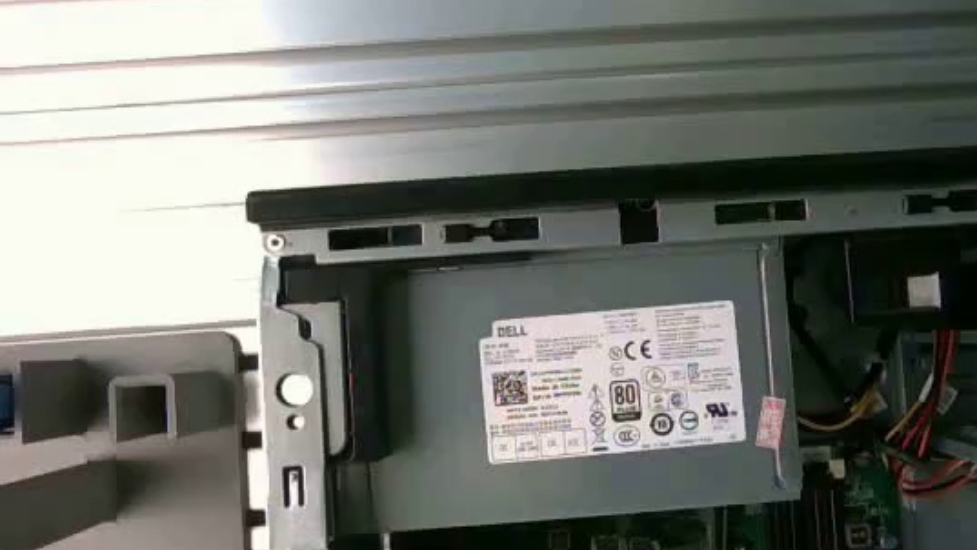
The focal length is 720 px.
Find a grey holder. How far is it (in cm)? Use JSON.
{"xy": [188, 403], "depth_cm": 33.5}
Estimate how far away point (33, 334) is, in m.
0.37
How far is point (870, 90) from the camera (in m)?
0.39
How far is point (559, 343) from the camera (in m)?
0.22
